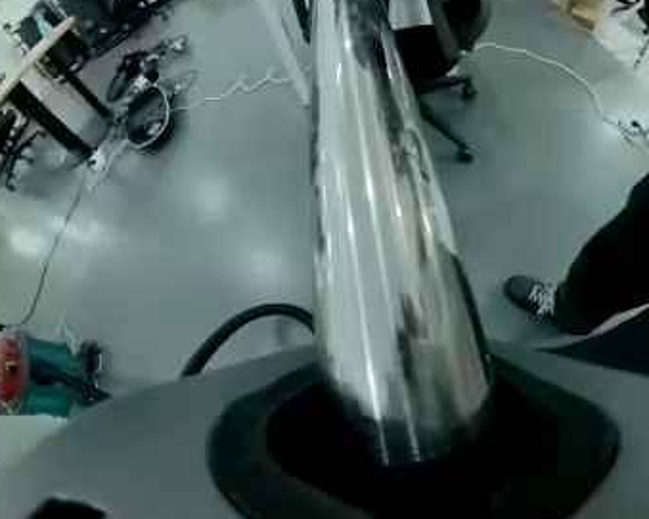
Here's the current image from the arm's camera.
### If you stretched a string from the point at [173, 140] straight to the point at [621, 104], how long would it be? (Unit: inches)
My estimate is 95.9 in.

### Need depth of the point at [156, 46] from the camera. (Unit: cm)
Approximately 230.8 cm.

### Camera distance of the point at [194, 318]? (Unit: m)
It's 1.144 m away.

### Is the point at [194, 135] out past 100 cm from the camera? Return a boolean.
True

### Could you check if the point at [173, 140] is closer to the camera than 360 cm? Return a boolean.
True

